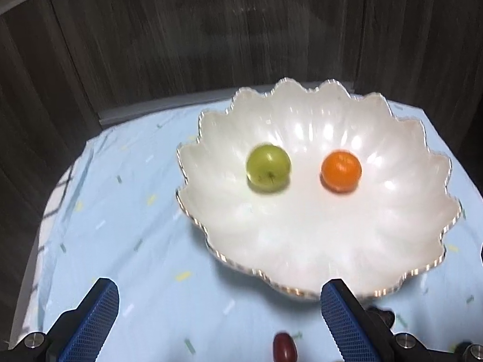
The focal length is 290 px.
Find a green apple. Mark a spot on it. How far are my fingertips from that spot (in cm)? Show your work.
Where the fingertips would meet: pixel (219, 280), depth ≈ 13.1 cm
Green apple: pixel (268, 164), depth ≈ 29.0 cm
Forward = object depth - fingertip depth = 29.0 - 13.1 = 15.9 cm
Right of the fingertips ≈ 5.0 cm
Down from the fingertips ≈ -7.7 cm
Straight-line distance = √(forward² + right² + down²) = √(15.9² + 5.0² + (-7.7)²) = 18.4 cm
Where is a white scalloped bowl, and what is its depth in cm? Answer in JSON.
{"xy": [297, 238], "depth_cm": 27.7}
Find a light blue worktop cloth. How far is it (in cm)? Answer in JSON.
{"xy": [195, 327], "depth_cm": 23.7}
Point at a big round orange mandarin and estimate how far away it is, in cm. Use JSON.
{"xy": [341, 166], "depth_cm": 28.3}
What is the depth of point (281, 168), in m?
0.29
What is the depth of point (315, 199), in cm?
30.3
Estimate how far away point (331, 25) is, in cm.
45.3
